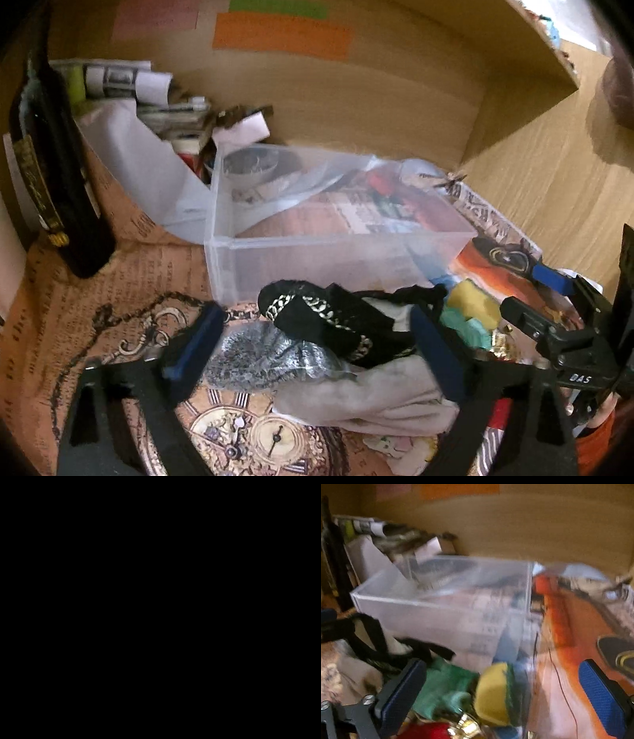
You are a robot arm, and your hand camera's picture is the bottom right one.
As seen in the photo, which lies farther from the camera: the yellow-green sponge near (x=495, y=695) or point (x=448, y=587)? It would be point (x=448, y=587).
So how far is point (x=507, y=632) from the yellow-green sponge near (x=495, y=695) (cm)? ~7.5 cm
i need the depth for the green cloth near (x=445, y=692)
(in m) Roughly 0.149 m.
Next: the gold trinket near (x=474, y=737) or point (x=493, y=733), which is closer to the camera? The gold trinket near (x=474, y=737) is closer to the camera.
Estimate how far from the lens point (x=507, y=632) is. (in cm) 19.5 cm.
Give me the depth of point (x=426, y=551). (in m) Looks like 0.389 m.
